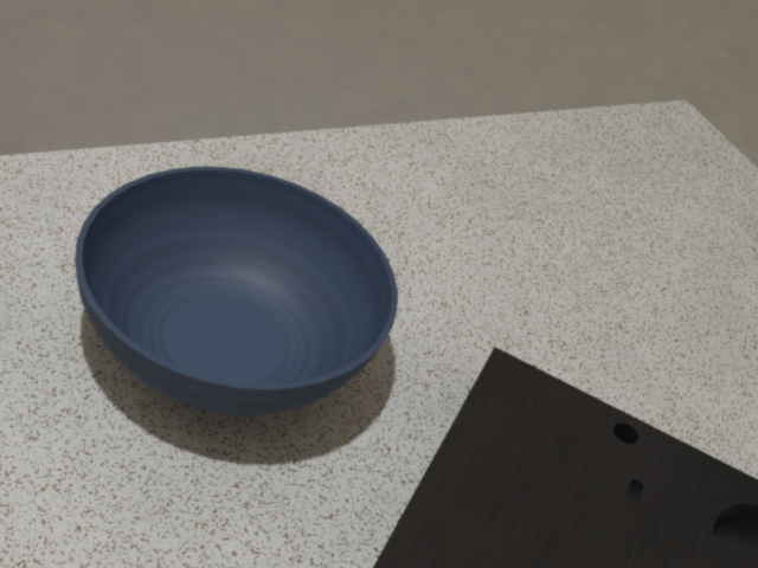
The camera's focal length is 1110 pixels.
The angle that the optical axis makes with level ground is 40°.
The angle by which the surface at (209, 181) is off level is 81°.
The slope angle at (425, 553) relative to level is 0°.
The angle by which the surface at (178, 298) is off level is 8°.
